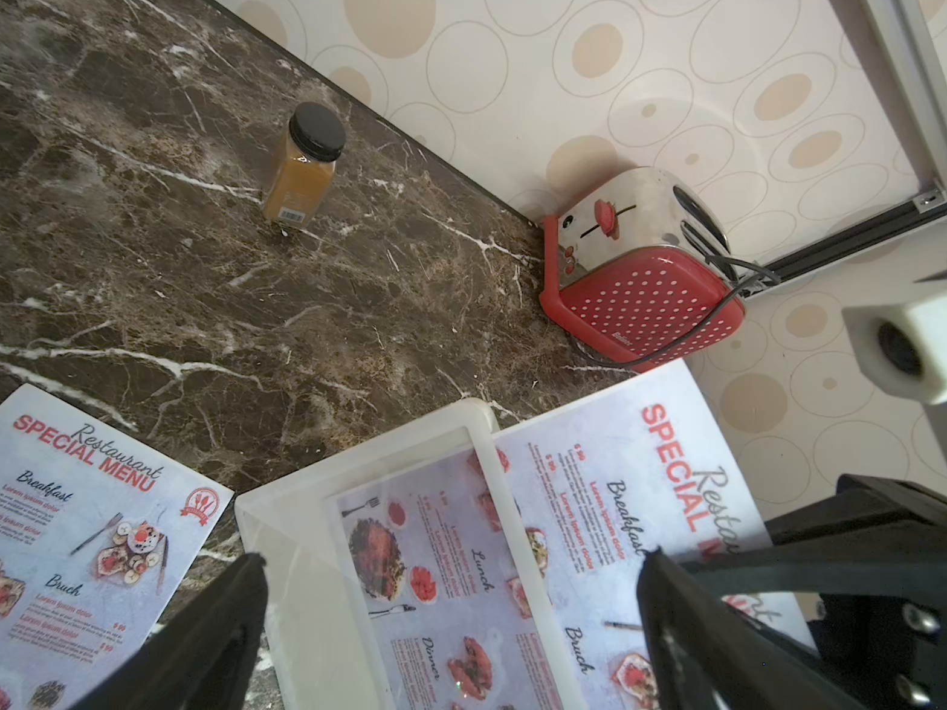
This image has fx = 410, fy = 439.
Input: how long is the thing, the spice jar
(A) 51.8 cm
(B) 10.2 cm
(C) 30.1 cm
(D) 17.5 cm
Output: (B) 10.2 cm
Input: If I'm looking through this camera, how far away is the spice jar?
(A) 47.9 cm
(B) 31.6 cm
(C) 110.0 cm
(D) 72.6 cm
Output: (B) 31.6 cm
